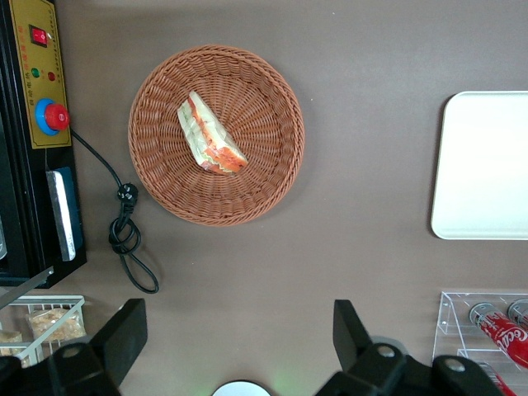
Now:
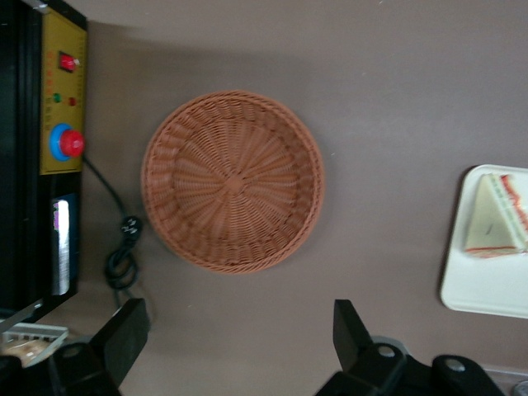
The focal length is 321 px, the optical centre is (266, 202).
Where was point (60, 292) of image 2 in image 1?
[69, 258]
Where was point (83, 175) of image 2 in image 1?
[74, 149]
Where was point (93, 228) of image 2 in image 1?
[92, 200]
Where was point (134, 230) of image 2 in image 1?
[130, 196]
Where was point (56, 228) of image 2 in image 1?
[56, 199]
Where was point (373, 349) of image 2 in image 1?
on the gripper
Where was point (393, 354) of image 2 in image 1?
on the gripper
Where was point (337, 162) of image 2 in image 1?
[317, 107]
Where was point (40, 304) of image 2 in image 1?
[52, 270]
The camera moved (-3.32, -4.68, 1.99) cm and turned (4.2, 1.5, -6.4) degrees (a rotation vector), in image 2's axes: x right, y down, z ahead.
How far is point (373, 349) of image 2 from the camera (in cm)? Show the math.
In image 1: it moves with the camera, so can't triangulate
Estimated depth ≈ 10.7 cm
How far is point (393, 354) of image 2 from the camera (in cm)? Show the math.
In image 1: it moves with the camera, so can't triangulate
Estimated depth ≈ 10.1 cm
